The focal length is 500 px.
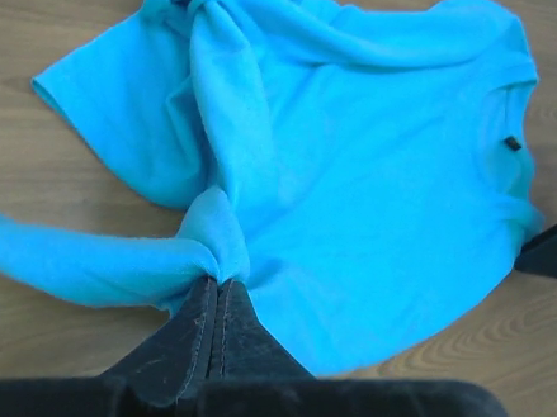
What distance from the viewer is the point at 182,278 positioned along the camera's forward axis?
0.15 m

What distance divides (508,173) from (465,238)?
102 millimetres

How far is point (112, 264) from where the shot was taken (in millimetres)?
169

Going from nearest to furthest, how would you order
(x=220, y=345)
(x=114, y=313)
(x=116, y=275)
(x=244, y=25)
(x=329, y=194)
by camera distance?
(x=220, y=345)
(x=116, y=275)
(x=114, y=313)
(x=244, y=25)
(x=329, y=194)

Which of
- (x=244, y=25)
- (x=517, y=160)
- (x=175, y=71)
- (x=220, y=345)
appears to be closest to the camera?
(x=220, y=345)

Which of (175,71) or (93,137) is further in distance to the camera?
(175,71)

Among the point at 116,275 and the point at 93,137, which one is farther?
the point at 93,137

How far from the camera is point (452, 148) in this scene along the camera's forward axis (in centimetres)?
45.8

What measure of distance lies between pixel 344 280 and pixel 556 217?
1.094 feet

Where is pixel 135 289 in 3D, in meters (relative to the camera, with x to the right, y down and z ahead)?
(-0.049, 0.028, 0.165)

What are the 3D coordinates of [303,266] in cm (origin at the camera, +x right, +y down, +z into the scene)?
(1.7, 4.0, 33.9)

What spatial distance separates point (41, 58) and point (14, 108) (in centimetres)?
3.4

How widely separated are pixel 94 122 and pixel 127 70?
0.129 ft

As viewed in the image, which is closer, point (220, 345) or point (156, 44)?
point (220, 345)

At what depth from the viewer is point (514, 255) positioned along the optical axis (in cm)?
45.5

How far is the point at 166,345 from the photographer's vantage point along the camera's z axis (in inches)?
3.57

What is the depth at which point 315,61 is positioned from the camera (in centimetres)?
37.9

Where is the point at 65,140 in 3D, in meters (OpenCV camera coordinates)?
(-0.120, -0.038, 0.272)

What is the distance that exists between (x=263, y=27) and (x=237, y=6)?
0.03 m

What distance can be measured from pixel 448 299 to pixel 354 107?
6.80 inches

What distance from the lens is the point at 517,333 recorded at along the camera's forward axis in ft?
1.59

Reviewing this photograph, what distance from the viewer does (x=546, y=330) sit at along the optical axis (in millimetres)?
513

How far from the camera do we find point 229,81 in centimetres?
27.7
